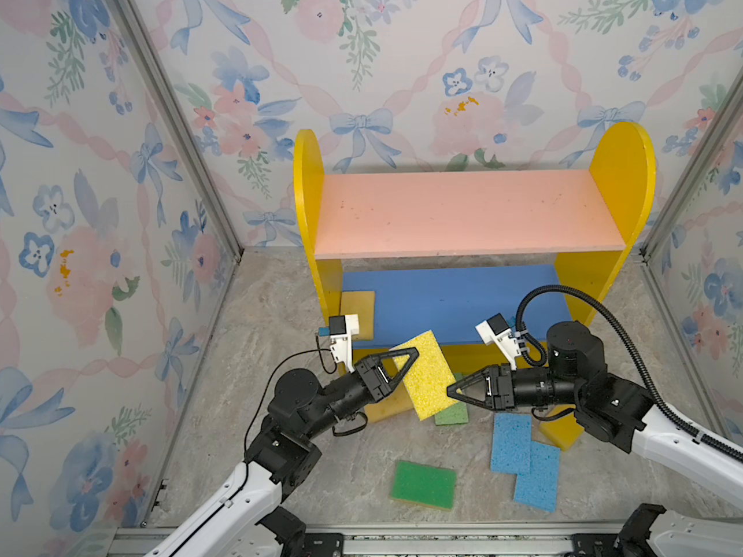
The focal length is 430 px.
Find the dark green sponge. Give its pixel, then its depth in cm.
(427, 484), 82.1 cm
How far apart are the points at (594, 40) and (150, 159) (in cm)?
92.0
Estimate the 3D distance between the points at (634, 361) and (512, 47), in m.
0.663
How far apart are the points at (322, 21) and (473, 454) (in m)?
0.896
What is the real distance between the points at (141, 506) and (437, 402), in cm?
65.5
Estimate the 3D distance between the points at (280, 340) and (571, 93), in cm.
86.5
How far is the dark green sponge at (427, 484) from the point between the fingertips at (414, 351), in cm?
30.1
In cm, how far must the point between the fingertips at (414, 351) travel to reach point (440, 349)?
4.1
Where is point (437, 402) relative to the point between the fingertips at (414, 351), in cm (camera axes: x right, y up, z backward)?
3.6, -7.5, 3.0
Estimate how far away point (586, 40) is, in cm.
84.8
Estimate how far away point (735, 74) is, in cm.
88.8
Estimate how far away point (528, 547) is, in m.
0.775
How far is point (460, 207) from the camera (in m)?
0.728
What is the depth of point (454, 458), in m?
0.870
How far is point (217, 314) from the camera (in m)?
1.151
